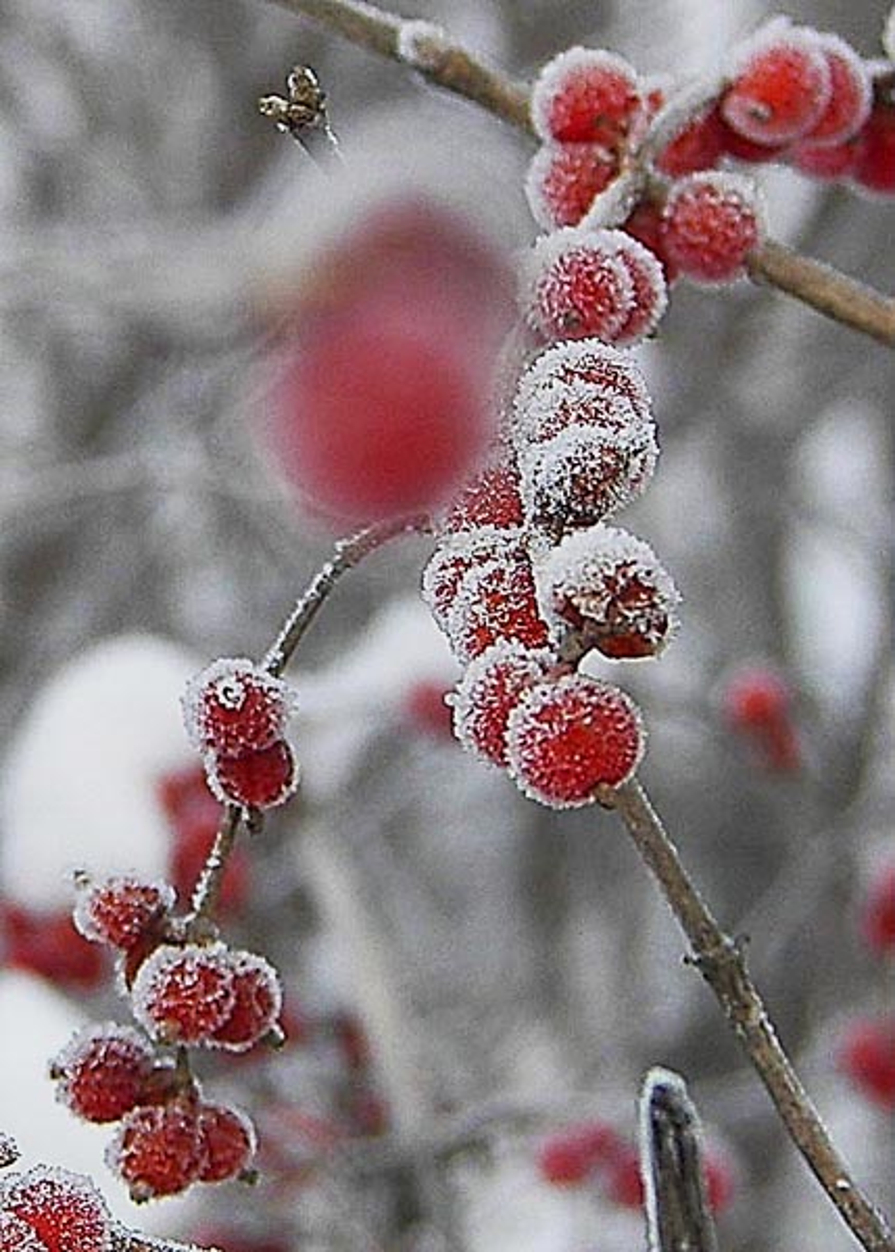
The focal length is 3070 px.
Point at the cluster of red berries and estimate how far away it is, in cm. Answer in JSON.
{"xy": [553, 579], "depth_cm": 15.2}
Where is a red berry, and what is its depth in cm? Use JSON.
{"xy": [574, 741], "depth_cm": 15.5}
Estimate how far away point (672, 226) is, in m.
0.200
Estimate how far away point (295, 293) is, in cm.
15.7
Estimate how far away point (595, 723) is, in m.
0.156
